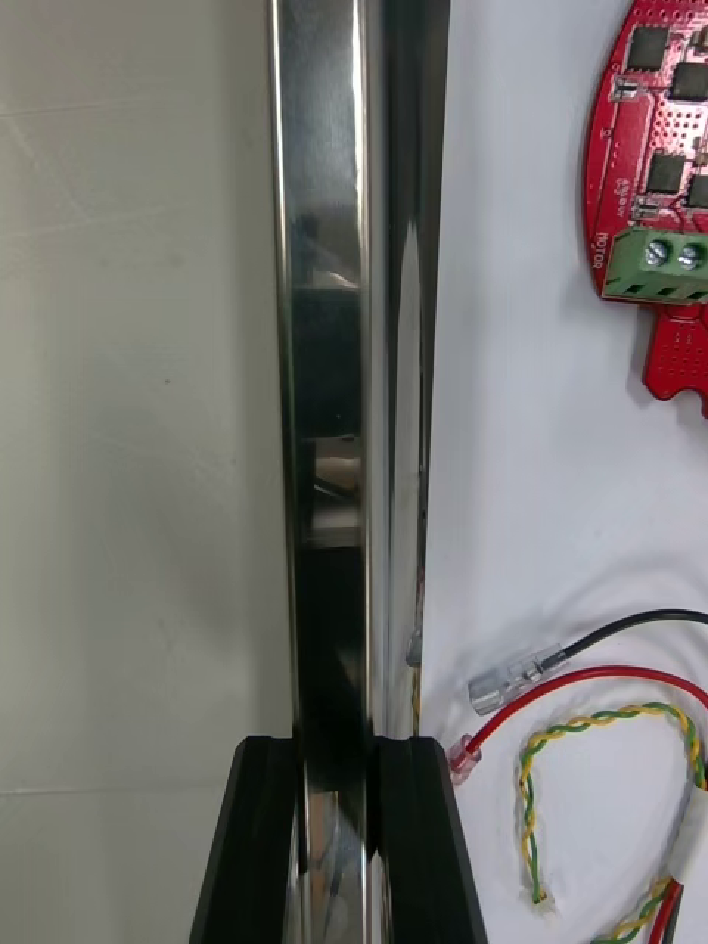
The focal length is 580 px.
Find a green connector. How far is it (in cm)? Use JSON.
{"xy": [664, 267], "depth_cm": 9.0}
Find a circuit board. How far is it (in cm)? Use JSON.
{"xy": [648, 139], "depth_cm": 9.4}
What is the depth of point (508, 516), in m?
0.113
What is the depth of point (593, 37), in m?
0.093
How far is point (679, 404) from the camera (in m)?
0.109
